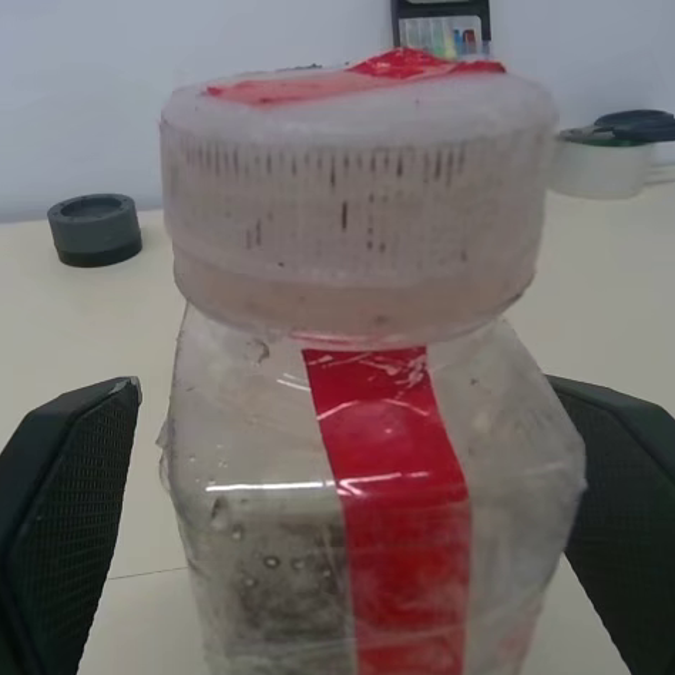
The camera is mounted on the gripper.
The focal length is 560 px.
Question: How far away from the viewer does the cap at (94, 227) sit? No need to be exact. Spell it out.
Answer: sixteen inches

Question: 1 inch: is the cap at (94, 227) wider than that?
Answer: yep

